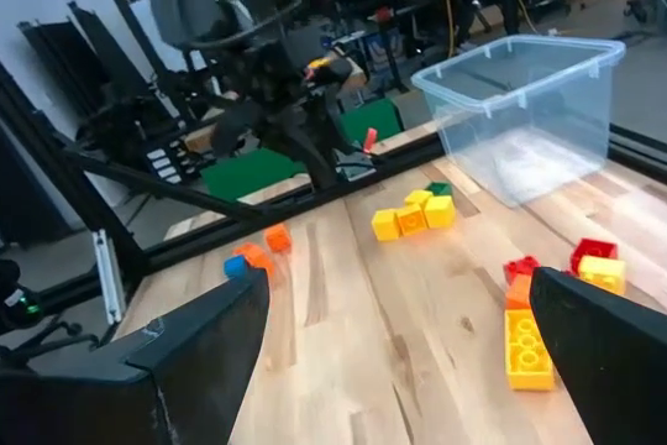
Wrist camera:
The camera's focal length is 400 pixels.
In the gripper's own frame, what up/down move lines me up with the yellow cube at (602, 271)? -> down by 10.3 cm
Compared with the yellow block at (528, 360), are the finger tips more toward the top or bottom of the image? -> top
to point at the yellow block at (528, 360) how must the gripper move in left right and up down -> right by 11.1 cm, then down by 15.4 cm
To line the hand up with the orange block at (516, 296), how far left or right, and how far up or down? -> right by 11.5 cm, then down by 12.7 cm
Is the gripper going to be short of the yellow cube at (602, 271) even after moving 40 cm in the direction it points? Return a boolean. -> false
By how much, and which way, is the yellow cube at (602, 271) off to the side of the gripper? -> right by 18.4 cm
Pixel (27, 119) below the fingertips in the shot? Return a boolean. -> false
